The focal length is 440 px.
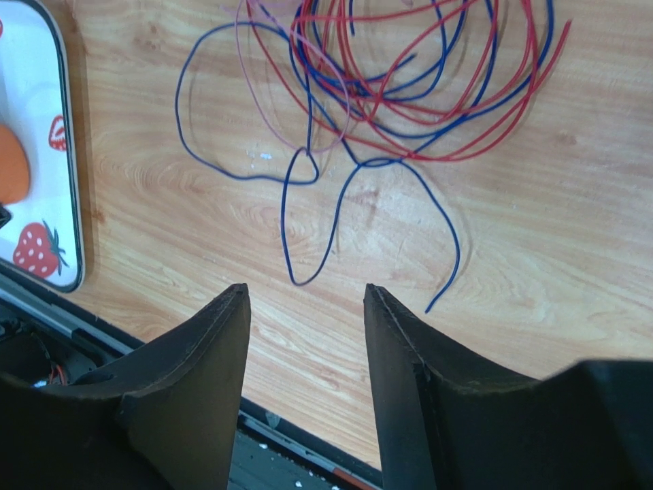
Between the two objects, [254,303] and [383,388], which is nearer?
[383,388]

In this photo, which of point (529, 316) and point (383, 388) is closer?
point (383, 388)

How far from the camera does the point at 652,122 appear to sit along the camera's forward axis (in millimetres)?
202

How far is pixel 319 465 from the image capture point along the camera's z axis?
0.370 meters

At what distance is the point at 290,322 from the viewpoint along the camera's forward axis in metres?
0.329

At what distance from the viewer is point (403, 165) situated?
9.81 inches

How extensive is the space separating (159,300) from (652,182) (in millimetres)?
362

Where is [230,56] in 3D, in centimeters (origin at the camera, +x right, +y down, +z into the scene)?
(-6.3, -12.4, 28.5)

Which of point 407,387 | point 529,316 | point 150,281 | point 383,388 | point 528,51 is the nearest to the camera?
point 407,387

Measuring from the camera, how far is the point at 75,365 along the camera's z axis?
0.473 meters

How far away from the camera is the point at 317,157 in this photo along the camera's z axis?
0.917 ft

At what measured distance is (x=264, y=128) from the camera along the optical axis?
0.290 m

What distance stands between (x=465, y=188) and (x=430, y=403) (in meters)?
0.197

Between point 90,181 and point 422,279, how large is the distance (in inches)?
12.00

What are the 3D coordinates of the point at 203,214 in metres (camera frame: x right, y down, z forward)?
(-0.096, -0.024, 0.337)

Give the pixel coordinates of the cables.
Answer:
(388, 82)

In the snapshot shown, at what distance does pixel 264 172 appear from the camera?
0.986ft

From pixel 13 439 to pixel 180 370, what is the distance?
0.132 ft
